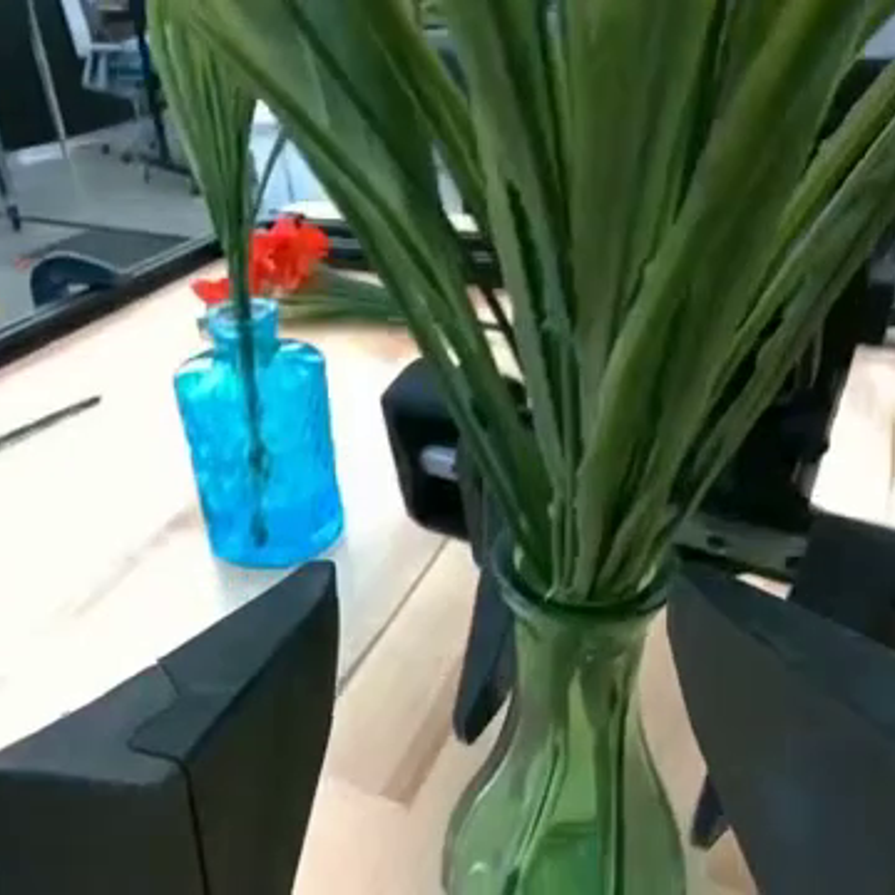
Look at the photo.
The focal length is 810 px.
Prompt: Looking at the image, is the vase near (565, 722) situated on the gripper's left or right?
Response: Going by the photo, right.

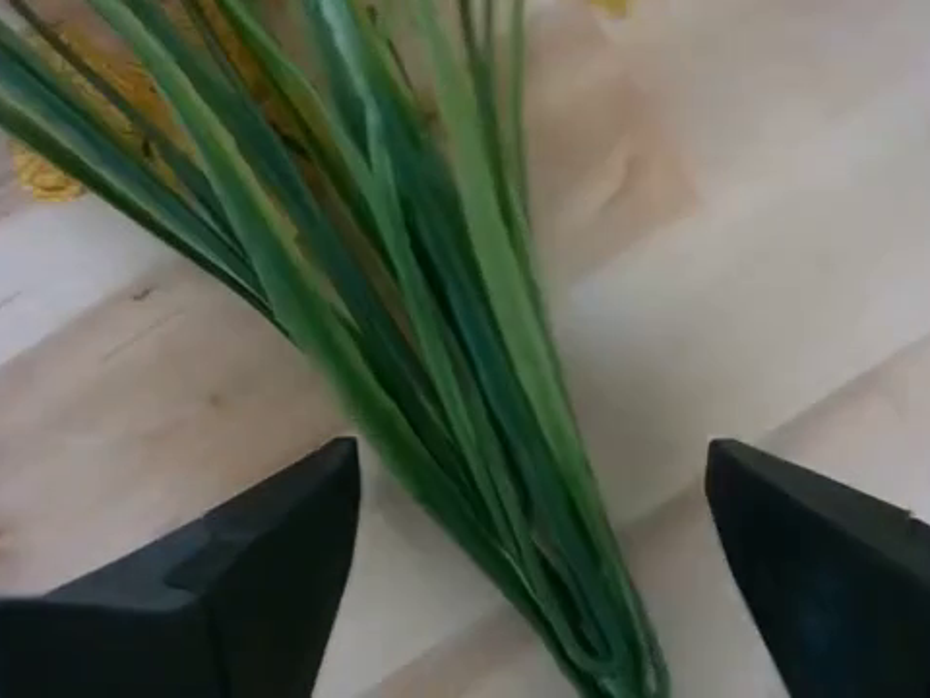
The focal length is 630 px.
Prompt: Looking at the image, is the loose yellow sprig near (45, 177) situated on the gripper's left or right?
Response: Going by the photo, left.

